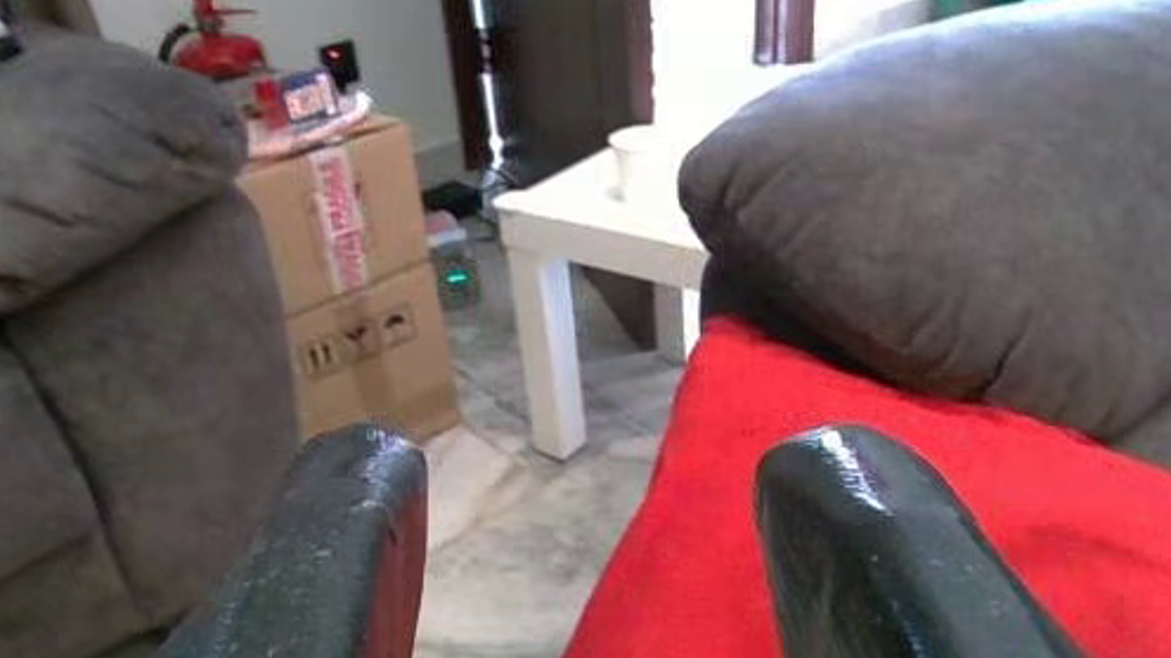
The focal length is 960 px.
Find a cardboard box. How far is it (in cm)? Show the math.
Location: (341, 209)
Edges: (319, 150), (370, 283)
Span in pixels = √((370 - 319)² + (283 - 150)²) = 142 px
True span ≈ 16.2 cm
Depth = focal length × true span / span in pixels = 960 × 16.2 / 142 = 109.5 cm
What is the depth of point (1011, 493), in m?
0.401
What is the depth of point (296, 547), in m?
0.071
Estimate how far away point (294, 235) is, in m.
1.051
